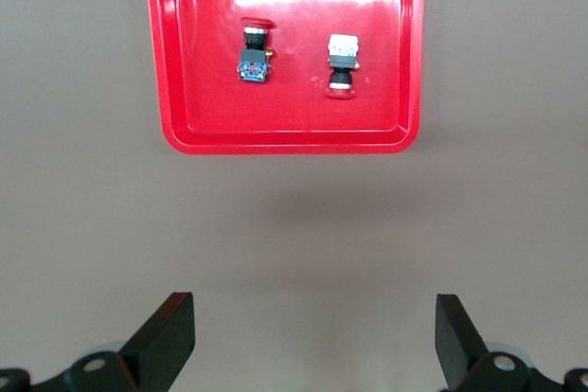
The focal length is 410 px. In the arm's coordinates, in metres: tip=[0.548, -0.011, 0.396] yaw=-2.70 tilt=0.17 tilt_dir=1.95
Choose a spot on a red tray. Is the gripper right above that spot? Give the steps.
Red tray: pixel (212, 123)
Going straight down, the gripper lands at: (337, 117)
Offset right in the image ≈ -0.169 m
Offset up in the image ≈ -0.004 m
Image right, in the arm's axes = (cos(yaw), sin(yaw)) = (cos(-2.70), sin(-2.70)) = (-0.904, -0.427)
Image up, in the arm's axes = (-sin(yaw), cos(yaw)) = (0.427, -0.904)
Move = offset right × image right + offset up × image up = -0.169 × (-0.904, -0.427) + (-0.004) × (0.427, -0.904) = (0.151, 0.076) m
Goal = tip + move = (0.548, -0.011) + (0.151, 0.076) = (0.699, 0.065) m
Length of the move = √(0.151² + 0.076²) = 0.169 m
Lined up (within 0.02 m)? 0.169 ≥ 0.02, so no
